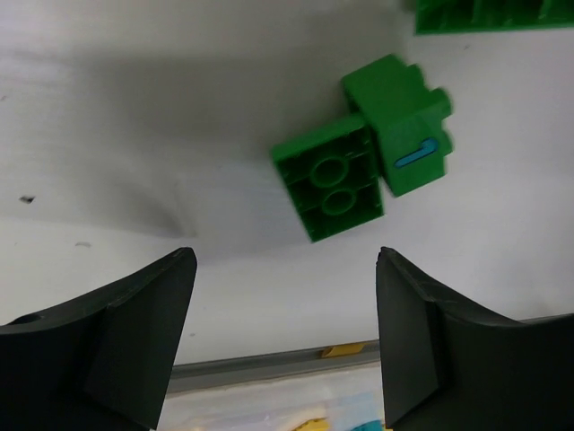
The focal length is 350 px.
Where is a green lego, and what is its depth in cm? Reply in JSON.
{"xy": [404, 112], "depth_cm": 9.9}
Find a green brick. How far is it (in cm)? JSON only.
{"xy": [437, 15], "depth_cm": 9.7}
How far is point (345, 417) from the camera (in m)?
0.502
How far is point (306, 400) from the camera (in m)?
0.372
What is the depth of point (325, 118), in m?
0.126
